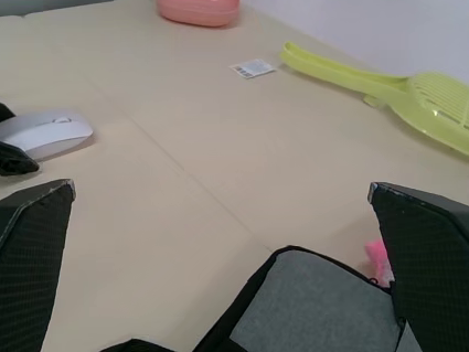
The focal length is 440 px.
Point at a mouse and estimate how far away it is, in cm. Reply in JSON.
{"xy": [45, 135], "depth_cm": 40.2}
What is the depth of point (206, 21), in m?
0.673
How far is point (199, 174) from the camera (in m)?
0.398
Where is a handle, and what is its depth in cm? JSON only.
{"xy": [384, 86], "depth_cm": 52.8}
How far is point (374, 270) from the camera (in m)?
0.324
